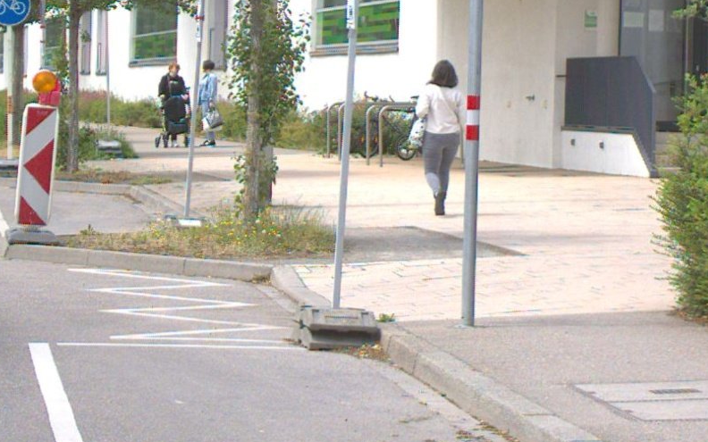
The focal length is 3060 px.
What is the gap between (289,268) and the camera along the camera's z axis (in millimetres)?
23902

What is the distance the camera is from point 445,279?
23009mm

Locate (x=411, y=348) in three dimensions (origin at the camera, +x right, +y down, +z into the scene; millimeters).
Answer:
(325, 719, 17472)

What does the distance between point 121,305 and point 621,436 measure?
843 centimetres

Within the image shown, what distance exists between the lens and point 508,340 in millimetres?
17336

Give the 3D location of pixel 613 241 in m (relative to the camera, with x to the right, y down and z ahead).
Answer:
(2.21, 0.17, 26.35)

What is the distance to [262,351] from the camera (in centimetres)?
1779

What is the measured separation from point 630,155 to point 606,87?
1748 millimetres

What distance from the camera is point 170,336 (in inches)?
734

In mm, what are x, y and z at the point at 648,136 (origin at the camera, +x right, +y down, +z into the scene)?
(3897, -1127, 40870)

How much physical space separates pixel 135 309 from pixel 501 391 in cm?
605

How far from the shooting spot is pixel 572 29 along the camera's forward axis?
146 feet

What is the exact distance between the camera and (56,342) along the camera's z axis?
59.2ft

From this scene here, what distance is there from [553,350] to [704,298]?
319cm

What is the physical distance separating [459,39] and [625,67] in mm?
10237

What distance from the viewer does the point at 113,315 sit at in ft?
66.3

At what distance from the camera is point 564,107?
4495cm
